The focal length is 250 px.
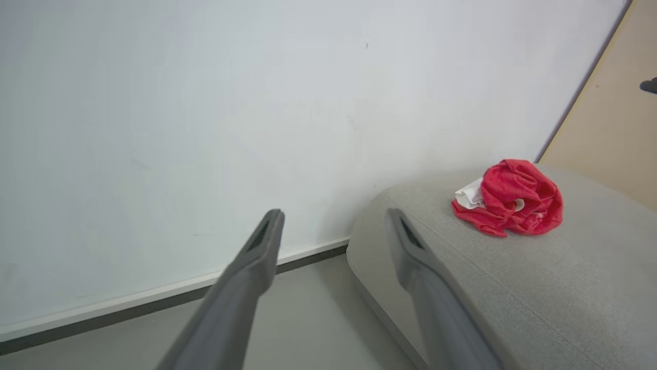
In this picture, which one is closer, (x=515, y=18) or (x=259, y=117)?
(x=259, y=117)

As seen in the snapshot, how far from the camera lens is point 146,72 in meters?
0.339

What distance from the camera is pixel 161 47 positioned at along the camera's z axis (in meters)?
0.334

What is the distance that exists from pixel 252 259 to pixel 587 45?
1.613 metres

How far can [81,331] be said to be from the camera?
47.7 cm

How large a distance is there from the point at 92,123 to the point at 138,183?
11.1 centimetres

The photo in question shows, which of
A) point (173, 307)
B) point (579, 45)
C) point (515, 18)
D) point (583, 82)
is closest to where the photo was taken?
point (173, 307)

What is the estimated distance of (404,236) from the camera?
0.284 feet

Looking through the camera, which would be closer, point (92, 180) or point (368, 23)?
point (92, 180)

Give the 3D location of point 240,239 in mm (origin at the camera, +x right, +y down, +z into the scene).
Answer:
(-208, 103, 590)

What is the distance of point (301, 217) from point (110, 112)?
0.432 m

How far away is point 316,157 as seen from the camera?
1.895ft

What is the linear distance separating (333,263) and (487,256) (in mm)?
469

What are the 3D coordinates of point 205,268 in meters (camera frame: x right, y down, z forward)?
(-0.286, 0.169, 0.577)

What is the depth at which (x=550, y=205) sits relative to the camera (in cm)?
44.1

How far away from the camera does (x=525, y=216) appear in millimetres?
433

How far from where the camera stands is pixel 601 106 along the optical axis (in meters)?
1.050

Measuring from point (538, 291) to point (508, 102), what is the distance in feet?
2.585

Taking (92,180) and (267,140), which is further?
(267,140)

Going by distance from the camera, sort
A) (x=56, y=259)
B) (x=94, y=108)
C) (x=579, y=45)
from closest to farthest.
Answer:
(x=94, y=108) → (x=56, y=259) → (x=579, y=45)

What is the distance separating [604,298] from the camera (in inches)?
13.76

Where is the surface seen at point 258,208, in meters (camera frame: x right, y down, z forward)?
(-0.158, 0.028, 0.568)

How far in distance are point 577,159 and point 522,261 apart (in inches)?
46.98
